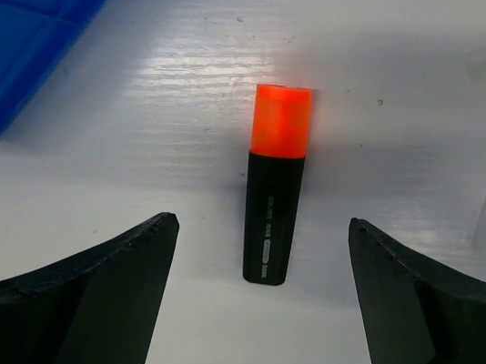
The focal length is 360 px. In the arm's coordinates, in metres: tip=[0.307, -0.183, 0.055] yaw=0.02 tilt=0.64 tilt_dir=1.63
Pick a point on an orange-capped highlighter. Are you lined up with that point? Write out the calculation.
Orange-capped highlighter: at (281, 107)
Where the gripper would land if it went straight down: (265, 202)
Gap right in the image ≈ 0.008 m
Gap up in the image ≈ 0.047 m
Image right, in the arm's axes = (cos(yaw), sin(yaw)) = (cos(0.02), sin(0.02)) = (1.000, 0.020)
Image up, in the arm's axes = (-sin(yaw), cos(yaw)) = (-0.020, 1.000)
Move = gap right * image right + gap up * image up = 0.008 * (1.000, 0.020) + 0.047 * (-0.020, 1.000) = (0.007, 0.047) m
Target = tip + move = (0.307, -0.183) + (0.007, 0.047) = (0.314, -0.136) m
Length of the move = sqrt(0.007^2 + 0.047^2) = 0.048 m
Lined up (within 0.02 m)? 0.048 >= 0.02, so no
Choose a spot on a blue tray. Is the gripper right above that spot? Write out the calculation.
Blue tray: at (39, 4)
Where the gripper would land if it went straight down: (265, 202)
Gap right in the image ≈ -0.087 m
Gap up in the image ≈ 0.087 m
Image right, in the arm's axes = (cos(yaw), sin(yaw)) = (cos(0.02), sin(0.02)) = (1.000, 0.020)
Image up, in the arm's axes = (-sin(yaw), cos(yaw)) = (-0.020, 1.000)
Move = gap right * image right + gap up * image up = -0.087 * (1.000, 0.020) + 0.087 * (-0.020, 1.000) = (-0.089, 0.085) m
Target = tip + move = (0.307, -0.183) + (-0.089, 0.085) = (0.218, -0.098) m
Length of the move = sqrt((-0.089)^2 + 0.085^2) = 0.123 m
Lined up (within 0.02 m)? 0.123 >= 0.02, so no
